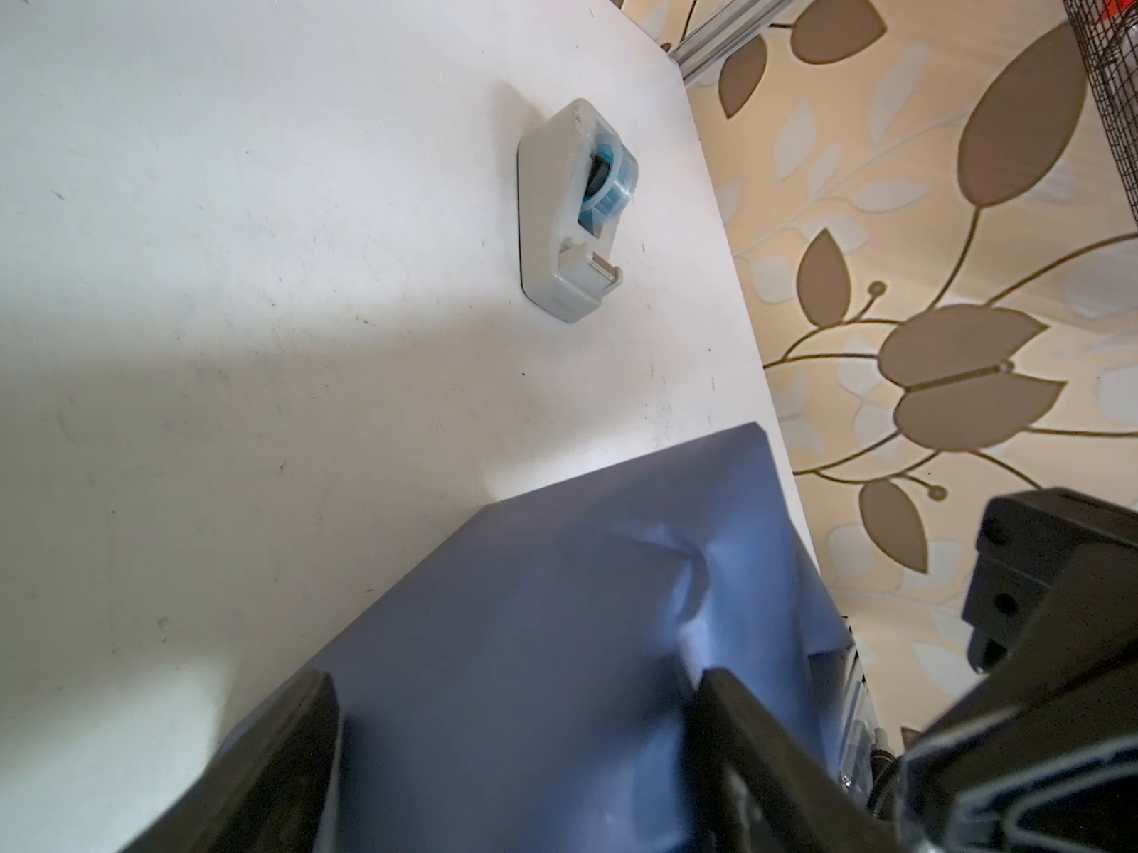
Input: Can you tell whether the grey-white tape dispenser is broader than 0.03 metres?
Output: Yes.
